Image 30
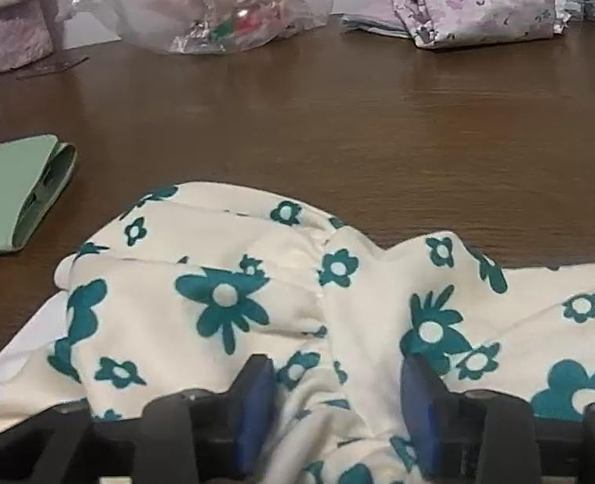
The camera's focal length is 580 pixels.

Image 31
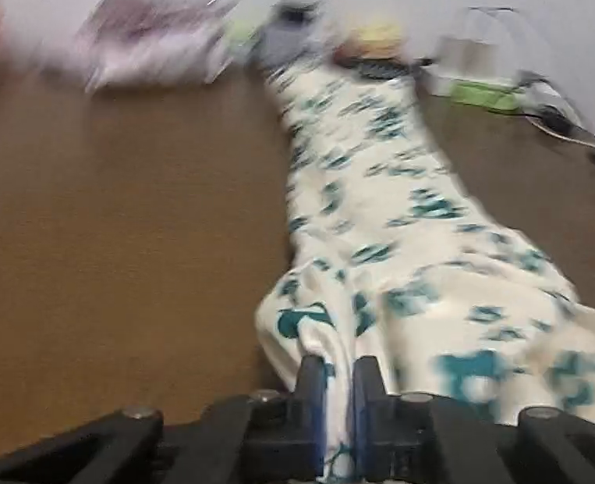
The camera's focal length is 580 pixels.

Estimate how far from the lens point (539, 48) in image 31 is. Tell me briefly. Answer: Its depth is about 871 millimeters.
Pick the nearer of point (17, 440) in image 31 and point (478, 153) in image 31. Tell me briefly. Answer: Point (17, 440) in image 31 is nearer the lens.
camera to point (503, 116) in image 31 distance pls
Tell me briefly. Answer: Point (503, 116) in image 31 sits about 722 millimeters away.
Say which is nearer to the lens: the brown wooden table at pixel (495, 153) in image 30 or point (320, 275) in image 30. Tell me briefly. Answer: It looks like point (320, 275) in image 30 is nearer.
